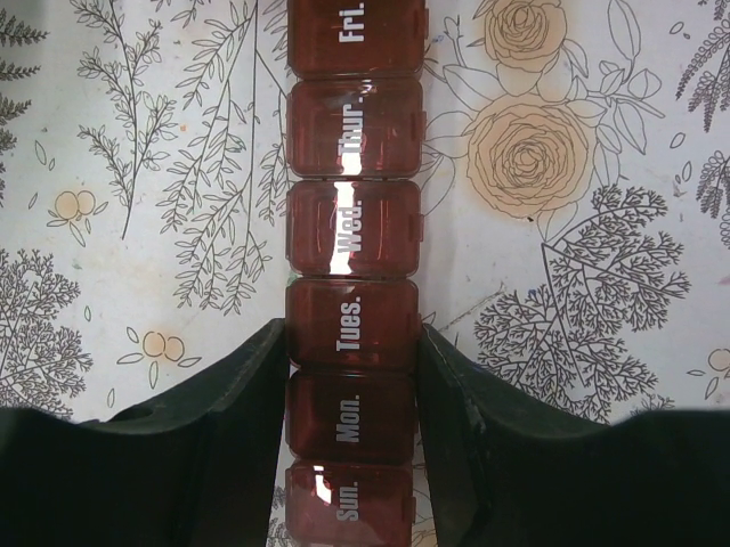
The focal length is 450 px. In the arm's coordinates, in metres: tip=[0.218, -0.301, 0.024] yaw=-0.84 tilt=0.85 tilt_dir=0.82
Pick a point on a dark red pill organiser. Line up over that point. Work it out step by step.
Dark red pill organiser: pixel (354, 128)
Spot straight below the gripper: (351, 331)
Error right in the picture ≈ 0.003 m
Error up in the picture ≈ 0.062 m
Picture right, in the arm's axes = (cos(yaw), sin(yaw)) = (cos(-0.84), sin(-0.84)) = (0.667, -0.745)
Picture up, in the arm's axes = (-sin(yaw), cos(yaw)) = (0.745, 0.667)
Move = error right × picture right + error up × picture up = 0.003 × (0.667, -0.745) + 0.062 × (0.745, 0.667) = (0.048, 0.039) m
Target = tip + move = (0.218, -0.301) + (0.048, 0.039) = (0.266, -0.262) m
Distance to move = √(0.048² + 0.039²) = 0.062 m
Already lined up (within 0.02 m)? 0.062 ≥ 0.02, so no
